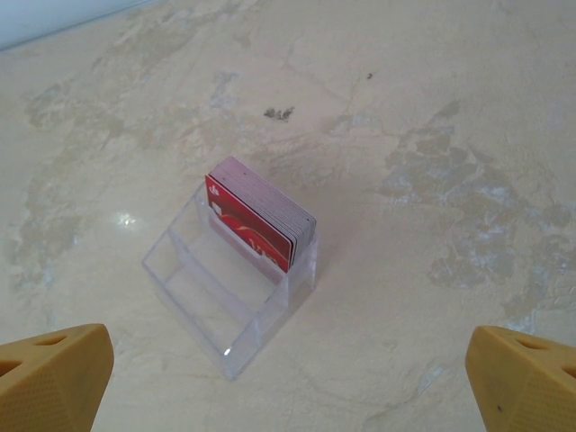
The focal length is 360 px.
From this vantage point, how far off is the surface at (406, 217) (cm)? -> 28.8
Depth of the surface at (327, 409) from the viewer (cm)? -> 24.3
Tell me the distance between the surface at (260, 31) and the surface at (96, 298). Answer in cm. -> 34.9
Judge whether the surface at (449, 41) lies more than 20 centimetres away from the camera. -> yes
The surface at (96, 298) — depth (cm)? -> 32.2
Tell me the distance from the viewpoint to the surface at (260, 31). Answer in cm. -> 43.1
